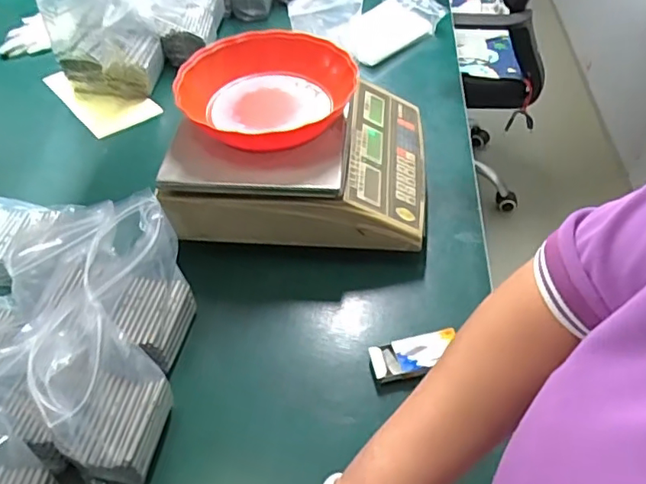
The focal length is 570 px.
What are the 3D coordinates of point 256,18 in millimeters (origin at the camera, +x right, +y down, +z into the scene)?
(-128, -432, 1097)

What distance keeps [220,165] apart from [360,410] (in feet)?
0.995

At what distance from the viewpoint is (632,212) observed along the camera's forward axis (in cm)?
29.0

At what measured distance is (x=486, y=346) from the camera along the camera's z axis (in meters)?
0.331

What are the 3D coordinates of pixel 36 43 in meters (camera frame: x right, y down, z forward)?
(-0.514, -0.357, 1.017)

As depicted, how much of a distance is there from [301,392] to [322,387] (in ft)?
0.073

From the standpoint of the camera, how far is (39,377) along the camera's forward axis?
0.414m

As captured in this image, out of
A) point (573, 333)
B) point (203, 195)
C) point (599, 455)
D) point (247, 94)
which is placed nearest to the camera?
point (599, 455)

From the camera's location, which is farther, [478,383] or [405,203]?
[405,203]

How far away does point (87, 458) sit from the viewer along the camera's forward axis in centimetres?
45.9

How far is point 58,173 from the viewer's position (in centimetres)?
81.2

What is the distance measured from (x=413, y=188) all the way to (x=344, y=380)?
0.835 feet

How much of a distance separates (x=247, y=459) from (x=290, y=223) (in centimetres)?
25.2

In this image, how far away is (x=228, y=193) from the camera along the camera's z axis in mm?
623

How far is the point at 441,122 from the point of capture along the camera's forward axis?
2.856 ft

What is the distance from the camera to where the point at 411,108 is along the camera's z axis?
2.601ft

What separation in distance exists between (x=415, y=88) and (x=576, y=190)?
3.926 ft

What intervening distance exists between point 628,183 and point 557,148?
33.2 cm

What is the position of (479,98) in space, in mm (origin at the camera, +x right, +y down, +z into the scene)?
(377, -346, 1370)

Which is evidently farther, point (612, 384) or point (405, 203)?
point (405, 203)

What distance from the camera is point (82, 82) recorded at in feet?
3.010

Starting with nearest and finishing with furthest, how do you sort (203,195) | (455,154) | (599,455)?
(599,455)
(203,195)
(455,154)
